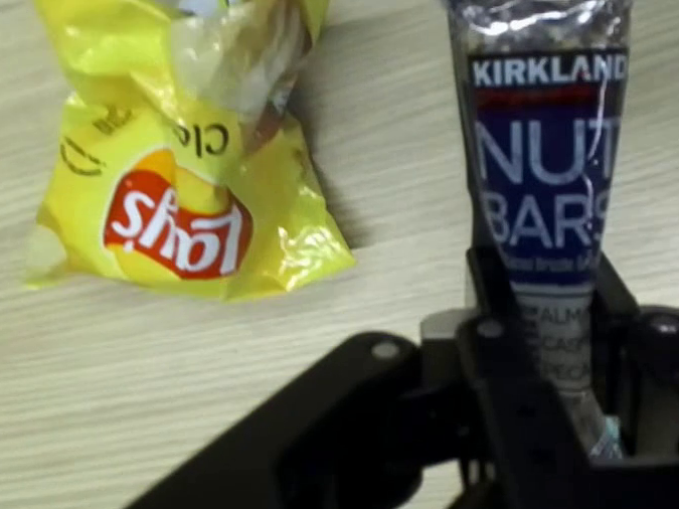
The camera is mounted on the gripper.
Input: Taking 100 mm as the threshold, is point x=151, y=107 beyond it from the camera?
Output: Yes
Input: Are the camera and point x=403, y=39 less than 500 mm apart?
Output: Yes
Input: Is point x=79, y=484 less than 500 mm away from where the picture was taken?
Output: Yes
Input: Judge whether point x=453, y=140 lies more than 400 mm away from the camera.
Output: No
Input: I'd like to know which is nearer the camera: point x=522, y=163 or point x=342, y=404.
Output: Point x=342, y=404
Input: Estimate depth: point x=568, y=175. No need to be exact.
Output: ~139 mm
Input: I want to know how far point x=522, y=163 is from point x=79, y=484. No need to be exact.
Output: ~297 mm
